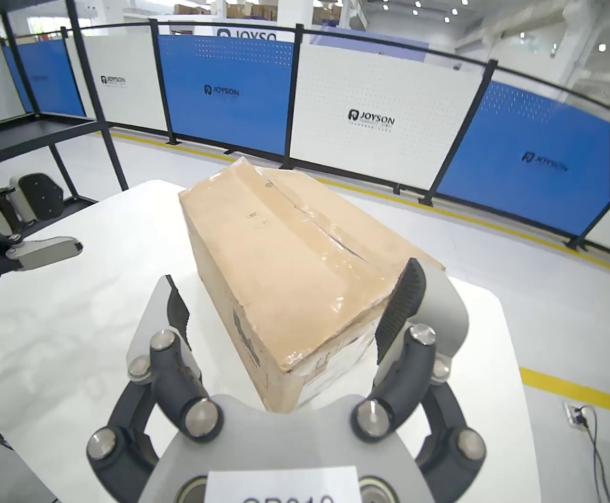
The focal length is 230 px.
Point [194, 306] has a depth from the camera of 0.39 meters.
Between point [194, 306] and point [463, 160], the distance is 2.58 meters.
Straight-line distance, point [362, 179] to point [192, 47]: 2.09 meters.
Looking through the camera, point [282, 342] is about 0.19 meters away.
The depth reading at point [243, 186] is 0.32 meters.
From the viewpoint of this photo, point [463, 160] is 2.04 meters away.
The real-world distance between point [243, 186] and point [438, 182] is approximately 2.48 meters.
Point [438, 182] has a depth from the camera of 2.21 meters.
